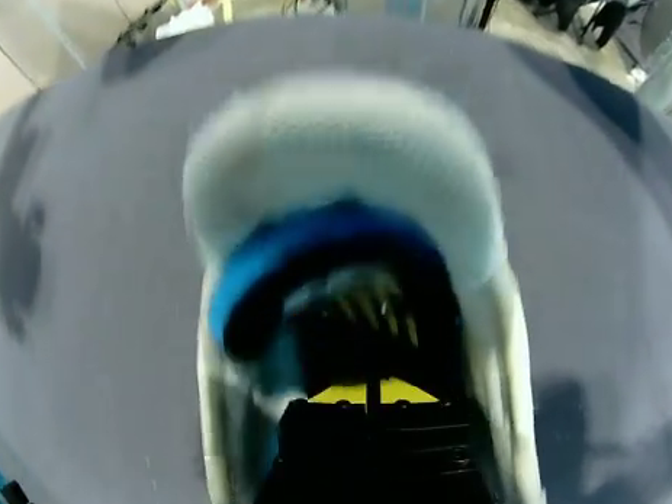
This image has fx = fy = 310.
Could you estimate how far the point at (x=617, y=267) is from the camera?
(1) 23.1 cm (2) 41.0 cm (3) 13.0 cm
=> (3)
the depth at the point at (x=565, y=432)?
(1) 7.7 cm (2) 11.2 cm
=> (2)
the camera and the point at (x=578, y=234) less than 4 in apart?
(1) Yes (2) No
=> (2)
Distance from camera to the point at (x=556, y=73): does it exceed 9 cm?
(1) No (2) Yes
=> (2)
